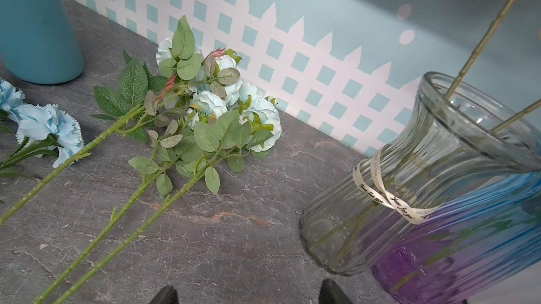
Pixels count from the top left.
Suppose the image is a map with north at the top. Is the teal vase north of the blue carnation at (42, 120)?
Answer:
Yes
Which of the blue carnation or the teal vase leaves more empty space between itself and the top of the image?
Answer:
The blue carnation
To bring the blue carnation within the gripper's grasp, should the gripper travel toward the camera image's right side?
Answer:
No
